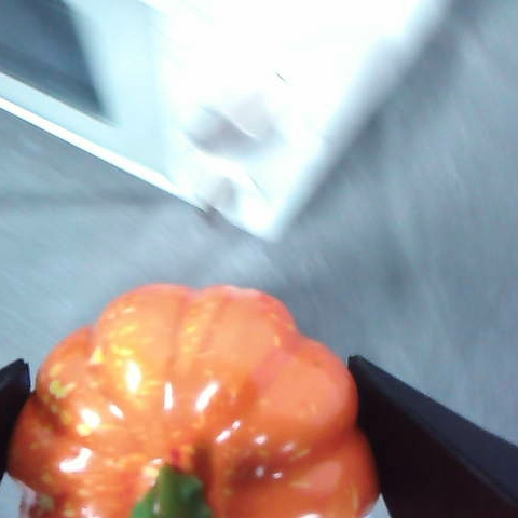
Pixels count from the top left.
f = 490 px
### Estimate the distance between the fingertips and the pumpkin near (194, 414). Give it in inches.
1.6

